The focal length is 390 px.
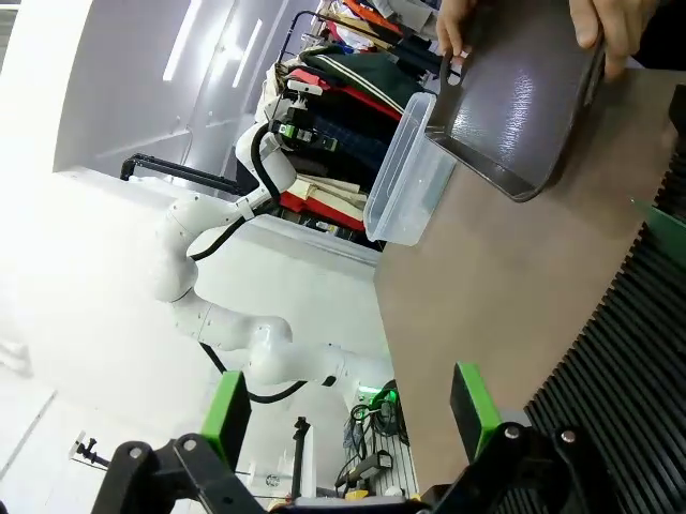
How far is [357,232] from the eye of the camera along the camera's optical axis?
2.495 meters

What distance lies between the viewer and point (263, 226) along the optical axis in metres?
2.226

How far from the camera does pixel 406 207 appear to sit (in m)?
0.757

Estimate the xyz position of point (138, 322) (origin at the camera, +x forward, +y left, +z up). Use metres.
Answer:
(2.215, 1.306, -0.368)

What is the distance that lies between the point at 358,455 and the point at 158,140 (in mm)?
3411

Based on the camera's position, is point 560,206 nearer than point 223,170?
Yes

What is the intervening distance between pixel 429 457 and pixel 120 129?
297.9 cm

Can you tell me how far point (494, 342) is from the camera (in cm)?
44.1

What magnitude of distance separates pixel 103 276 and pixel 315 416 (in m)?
1.632

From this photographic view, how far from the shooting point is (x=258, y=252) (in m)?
2.014

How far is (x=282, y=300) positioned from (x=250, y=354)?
1.162 m

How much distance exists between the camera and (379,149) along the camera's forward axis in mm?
1873

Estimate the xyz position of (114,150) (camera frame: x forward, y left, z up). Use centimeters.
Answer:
(248.6, 173.7, 86.8)

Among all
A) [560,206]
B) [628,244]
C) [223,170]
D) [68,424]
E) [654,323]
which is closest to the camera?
[654,323]

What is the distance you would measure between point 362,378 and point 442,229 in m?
0.493

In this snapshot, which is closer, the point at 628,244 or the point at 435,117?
the point at 628,244

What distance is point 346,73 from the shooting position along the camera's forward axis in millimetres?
1680

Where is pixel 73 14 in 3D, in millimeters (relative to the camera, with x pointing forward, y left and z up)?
(1415, 1486, 1379)

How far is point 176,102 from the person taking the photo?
3385 millimetres

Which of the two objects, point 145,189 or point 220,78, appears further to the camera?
point 220,78

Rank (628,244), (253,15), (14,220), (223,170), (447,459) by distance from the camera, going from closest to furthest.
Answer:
(628,244) < (447,459) < (14,220) < (253,15) < (223,170)

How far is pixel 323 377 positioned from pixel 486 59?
2.753ft

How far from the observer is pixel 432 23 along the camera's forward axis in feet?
8.740
